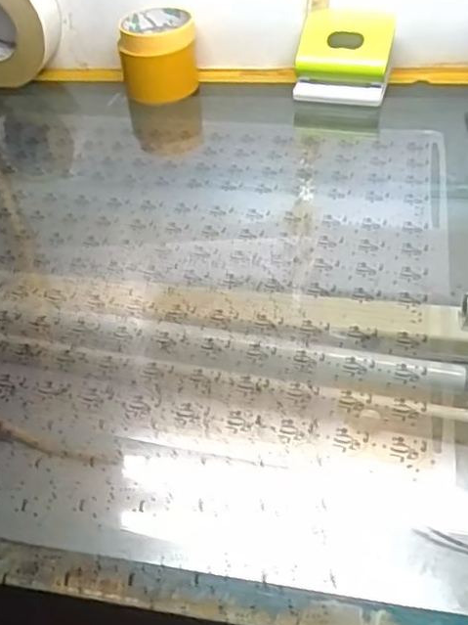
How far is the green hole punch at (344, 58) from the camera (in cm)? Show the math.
Endpoints: (295, 58), (390, 58)
Actual span ≈ 10.6 cm
Apparent span = 390 − 295 = 95 px
Focal length ≈ 590 px
Depth = focal length × actual span ÷ apparent span = 590 × 10.6 ÷ 95 = 65.8 cm
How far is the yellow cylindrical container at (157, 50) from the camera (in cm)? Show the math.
Endpoints: (157, 7), (157, 105)
Actual span ≈ 11.6 cm
Apparent span = 105 − 7 = 98 px
Depth = focal length × actual span ÷ apparent span = 590 × 11.6 ÷ 98 = 69.8 cm
